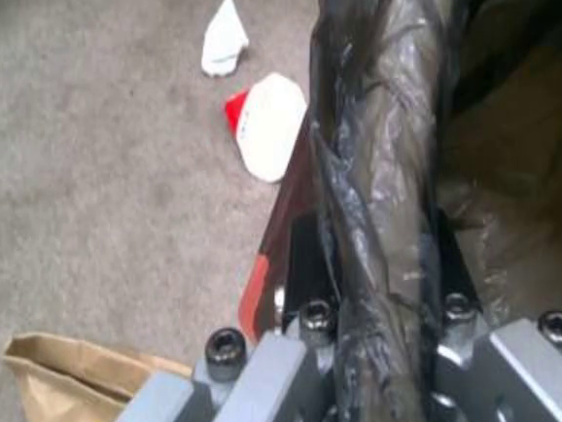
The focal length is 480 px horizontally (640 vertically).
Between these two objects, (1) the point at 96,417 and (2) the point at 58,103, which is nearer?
(1) the point at 96,417

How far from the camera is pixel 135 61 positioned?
67.4 centimetres

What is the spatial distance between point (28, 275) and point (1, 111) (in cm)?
19.9

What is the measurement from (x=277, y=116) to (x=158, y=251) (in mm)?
188

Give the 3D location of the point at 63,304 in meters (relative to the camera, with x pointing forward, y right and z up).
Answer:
(0.461, -0.199, -0.065)

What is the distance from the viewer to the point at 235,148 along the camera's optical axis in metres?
0.611

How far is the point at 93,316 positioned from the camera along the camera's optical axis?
1.513 ft

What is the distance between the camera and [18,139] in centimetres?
56.3

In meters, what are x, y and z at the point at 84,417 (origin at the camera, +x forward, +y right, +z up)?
(0.404, -0.157, -0.125)

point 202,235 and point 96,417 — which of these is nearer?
point 96,417

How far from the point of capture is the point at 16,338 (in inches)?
15.82

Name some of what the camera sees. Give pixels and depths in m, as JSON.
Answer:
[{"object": "brown paper bag", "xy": [72, 393], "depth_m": 0.400}]

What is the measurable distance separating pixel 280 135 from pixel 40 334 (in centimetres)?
30.2

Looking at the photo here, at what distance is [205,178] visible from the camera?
0.572 m

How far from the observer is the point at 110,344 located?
1.478 feet

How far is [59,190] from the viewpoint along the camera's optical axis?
1.742ft

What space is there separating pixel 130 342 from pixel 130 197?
133 mm

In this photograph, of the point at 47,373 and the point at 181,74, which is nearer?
the point at 47,373
